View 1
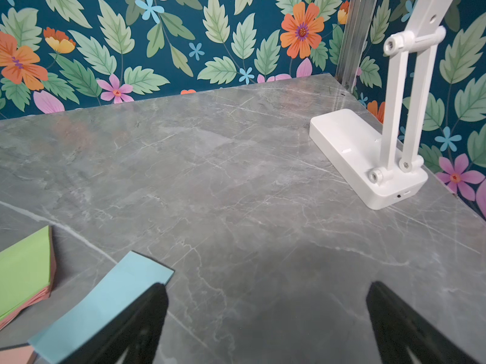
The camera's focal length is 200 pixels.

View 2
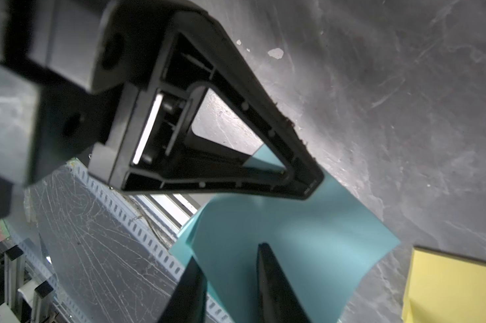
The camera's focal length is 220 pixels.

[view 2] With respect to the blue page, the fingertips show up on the left side of the frame.
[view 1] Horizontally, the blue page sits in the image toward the left.
